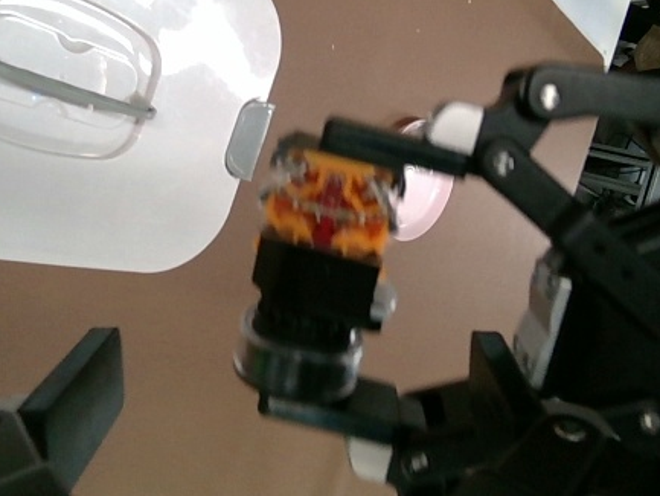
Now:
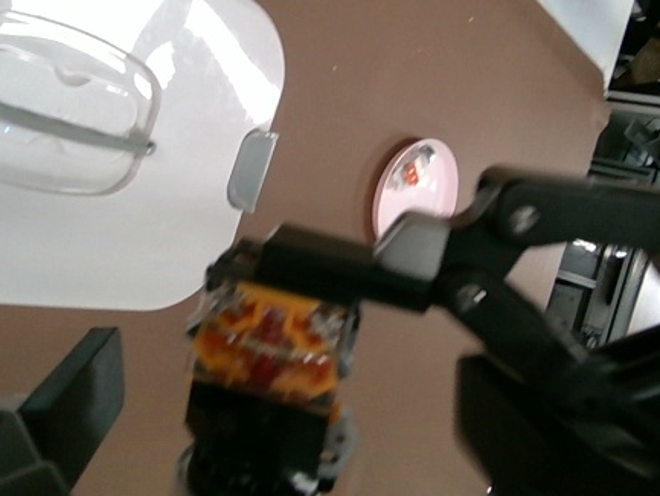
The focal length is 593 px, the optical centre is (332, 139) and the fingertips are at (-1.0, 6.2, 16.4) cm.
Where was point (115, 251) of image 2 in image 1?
[117, 213]
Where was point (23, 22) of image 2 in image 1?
out of view
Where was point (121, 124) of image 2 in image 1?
[122, 90]
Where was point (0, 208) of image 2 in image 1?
[7, 168]
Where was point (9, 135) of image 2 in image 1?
[15, 97]
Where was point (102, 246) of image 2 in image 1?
[106, 208]
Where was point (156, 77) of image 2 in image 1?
[157, 46]
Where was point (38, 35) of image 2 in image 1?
[43, 3]
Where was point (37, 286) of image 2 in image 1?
[43, 244]
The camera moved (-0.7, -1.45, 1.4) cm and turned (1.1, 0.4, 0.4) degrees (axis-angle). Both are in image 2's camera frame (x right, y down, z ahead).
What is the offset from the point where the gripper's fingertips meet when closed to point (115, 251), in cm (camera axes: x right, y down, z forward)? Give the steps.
In image 1: (117, 213)
Lens distortion: small
Without the rotation = (117, 213) rotated by (-1.1, -0.4, -0.4) degrees = (112, 226)
Disparity in y = 226 - 251 = -25 px
Pixels from centre = 226 - 139 = 87 px
Depth = (focal length * move down - pixels from centre * move ahead) / disparity = (593 * (-1.45) - 87 * 1.4) / (-25) = (-859.85 - 121.8) / (-25) = -981.65 / (-25) = 39.3 cm
Right of the camera = (x - centre x) * depth / focal length = (115 - 332) * 39.3 / 593 = -14.4 cm
Down from the camera = (y - centre y) * depth / focal length = (251 - 139) * 39.3 / 593 = 7.4 cm
From the fingertips = (right, down, depth) - fingertips = (-14.4, 7.4, 39.3) - (-1.0, 6.2, 16.4) = (-13.4, 1.2, 22.9) cm
Between the fingers? no
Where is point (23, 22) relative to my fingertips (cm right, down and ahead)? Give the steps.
In image 1: out of view, so can't triangulate
Depth ≈ 32.6 cm
Right of the camera ≈ -17.2 cm
Down from the camera ≈ -6.5 cm
From the fingertips = (right, down, depth) - fingertips = (-17.2, -6.5, 32.6) - (-1.0, 6.2, 16.4) = (-16.2, -12.7, 16.2) cm
Between the fingers? no
